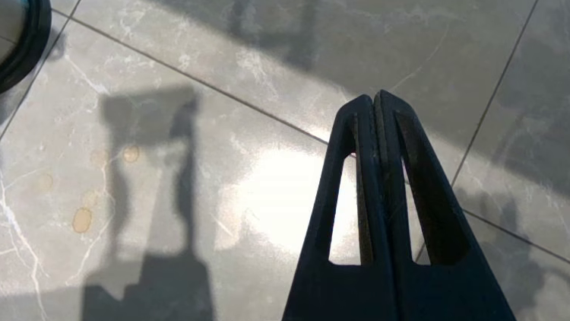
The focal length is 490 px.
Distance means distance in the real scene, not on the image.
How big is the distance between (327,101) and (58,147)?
0.379 meters

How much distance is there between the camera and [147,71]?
2.282ft

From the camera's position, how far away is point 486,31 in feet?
2.017

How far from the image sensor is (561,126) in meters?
0.586

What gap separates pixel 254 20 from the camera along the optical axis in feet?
2.213

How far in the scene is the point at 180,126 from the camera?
681mm

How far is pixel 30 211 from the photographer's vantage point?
0.709 metres

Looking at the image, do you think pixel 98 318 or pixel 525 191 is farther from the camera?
pixel 98 318

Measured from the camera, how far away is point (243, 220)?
0.655 meters

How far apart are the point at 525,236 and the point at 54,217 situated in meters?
0.622

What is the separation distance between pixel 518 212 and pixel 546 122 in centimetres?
12.2

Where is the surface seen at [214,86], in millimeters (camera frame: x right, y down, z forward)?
(-94, -102, 677)

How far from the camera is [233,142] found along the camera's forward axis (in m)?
0.666

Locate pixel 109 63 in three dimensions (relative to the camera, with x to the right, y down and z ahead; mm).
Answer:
(-245, -137, 706)

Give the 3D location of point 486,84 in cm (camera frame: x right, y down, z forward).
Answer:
(26.4, -9.9, 60.9)

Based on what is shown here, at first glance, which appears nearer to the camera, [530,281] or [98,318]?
[530,281]

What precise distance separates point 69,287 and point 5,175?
18.3 cm

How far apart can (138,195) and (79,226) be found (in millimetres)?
91

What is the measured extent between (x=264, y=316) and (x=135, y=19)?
0.444 metres

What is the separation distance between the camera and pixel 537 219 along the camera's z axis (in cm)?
58.3

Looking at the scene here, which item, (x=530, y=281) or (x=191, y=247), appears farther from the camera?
(x=191, y=247)
